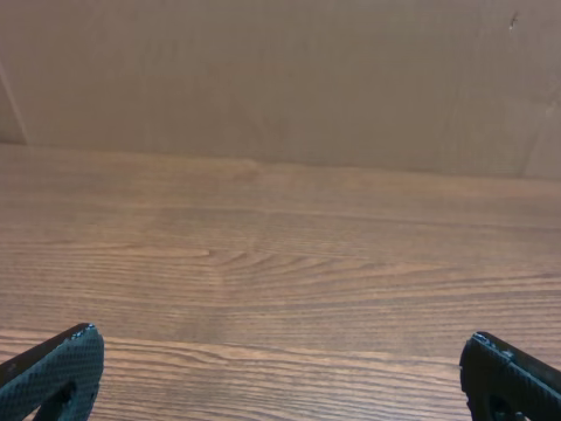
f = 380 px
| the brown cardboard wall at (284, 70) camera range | 53.7 cm |
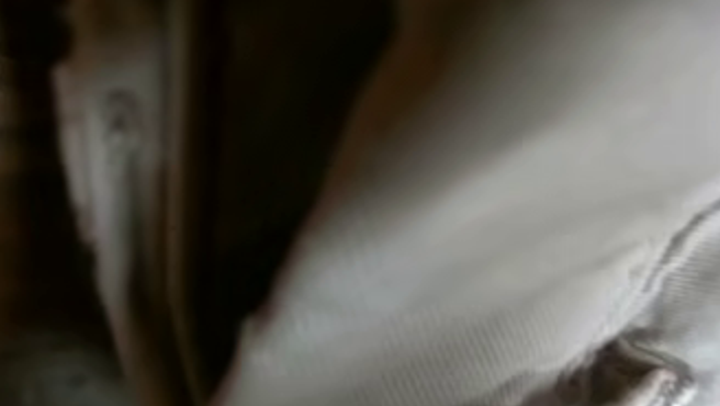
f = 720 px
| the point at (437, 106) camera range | 7.3 cm |
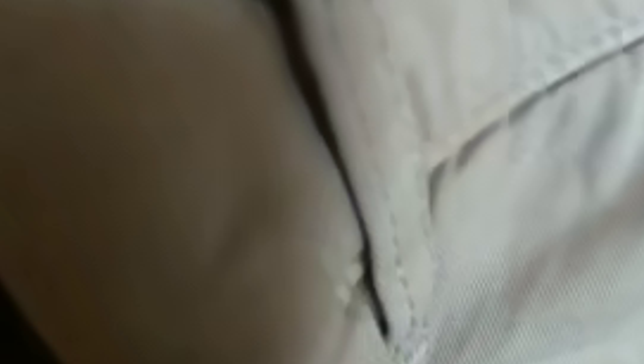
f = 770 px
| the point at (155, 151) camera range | 7.8 cm |
